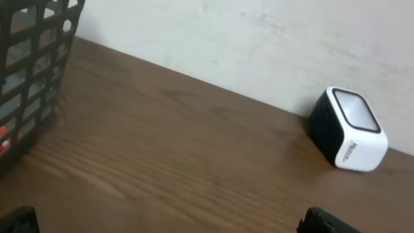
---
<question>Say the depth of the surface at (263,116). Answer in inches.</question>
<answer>22.9 in</answer>
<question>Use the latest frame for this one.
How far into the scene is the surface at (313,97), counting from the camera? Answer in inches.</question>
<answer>24.7 in</answer>
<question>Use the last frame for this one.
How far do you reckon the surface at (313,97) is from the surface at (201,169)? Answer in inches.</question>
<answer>12.8 in</answer>
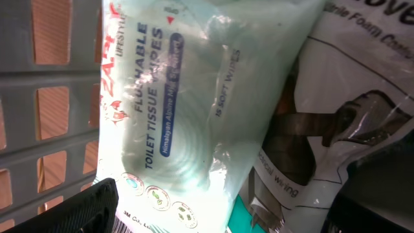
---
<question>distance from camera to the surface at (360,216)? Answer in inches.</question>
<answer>2.5 in</answer>
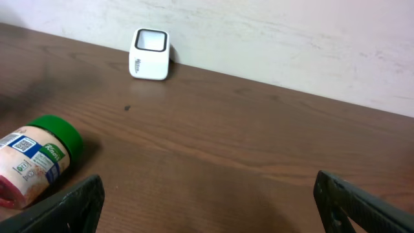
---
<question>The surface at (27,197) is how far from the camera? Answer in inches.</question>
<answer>7.7 in</answer>
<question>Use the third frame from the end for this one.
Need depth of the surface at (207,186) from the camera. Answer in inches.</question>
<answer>14.8 in</answer>
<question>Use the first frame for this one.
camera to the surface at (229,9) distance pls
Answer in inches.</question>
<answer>22.0 in</answer>
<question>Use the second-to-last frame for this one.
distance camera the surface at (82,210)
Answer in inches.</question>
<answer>2.9 in</answer>
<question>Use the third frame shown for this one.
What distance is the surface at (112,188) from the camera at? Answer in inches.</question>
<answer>9.9 in</answer>
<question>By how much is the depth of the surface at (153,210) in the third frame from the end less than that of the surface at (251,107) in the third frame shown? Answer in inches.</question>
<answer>5.8 in</answer>
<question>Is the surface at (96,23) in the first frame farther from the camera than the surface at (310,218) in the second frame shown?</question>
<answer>Yes</answer>
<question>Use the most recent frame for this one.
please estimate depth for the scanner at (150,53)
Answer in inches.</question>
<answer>18.4 in</answer>
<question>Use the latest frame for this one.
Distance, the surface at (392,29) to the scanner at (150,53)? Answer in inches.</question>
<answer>21.2 in</answer>
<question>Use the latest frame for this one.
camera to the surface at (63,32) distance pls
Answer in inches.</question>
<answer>24.7 in</answer>
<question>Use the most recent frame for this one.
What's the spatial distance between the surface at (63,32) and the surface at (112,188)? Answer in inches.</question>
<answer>23.4 in</answer>
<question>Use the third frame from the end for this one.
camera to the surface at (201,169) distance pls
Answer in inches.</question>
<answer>15.7 in</answer>
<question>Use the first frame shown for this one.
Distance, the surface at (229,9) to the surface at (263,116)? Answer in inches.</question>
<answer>7.7 in</answer>
